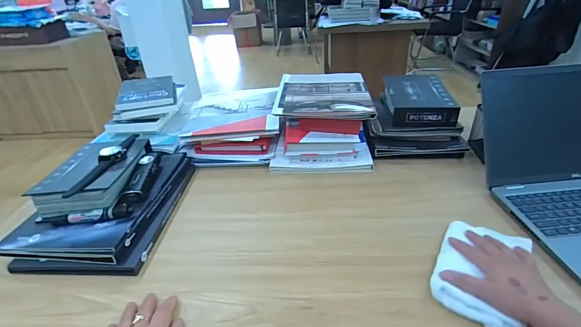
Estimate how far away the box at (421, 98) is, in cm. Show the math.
Edges: (384, 106), (459, 106)
True span ≈ 18.9 cm
Span in pixels = 459 - 384 = 75 px
Focal length ≈ 320 px
Distance from the camera = focal length × true span / span in pixels = 320 × 18.9 / 75 = 80.6 cm
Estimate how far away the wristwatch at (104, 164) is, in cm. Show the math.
Edges: (62, 195), (137, 137)
True span ≈ 18.5 cm
Span in pixels = √((137 - 62)² + (195 - 137)²) = 95 px
Distance from the camera = focal length × true span / span in pixels = 320 × 18.5 / 95 = 62.3 cm
